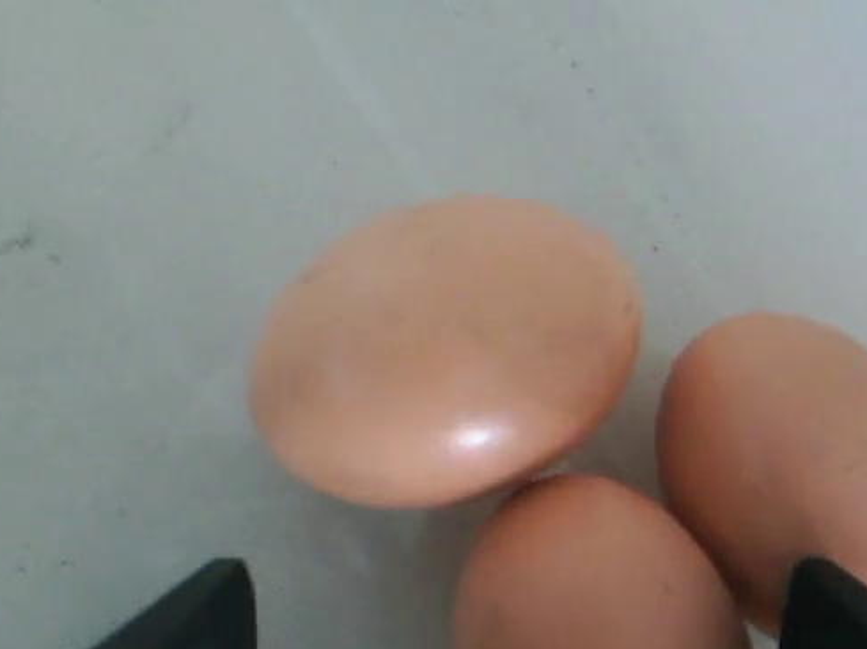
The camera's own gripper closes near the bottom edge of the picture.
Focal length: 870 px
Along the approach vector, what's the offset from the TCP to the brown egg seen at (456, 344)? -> About 6 mm
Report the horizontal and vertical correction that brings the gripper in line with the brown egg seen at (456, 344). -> Left by 10 mm and up by 38 mm
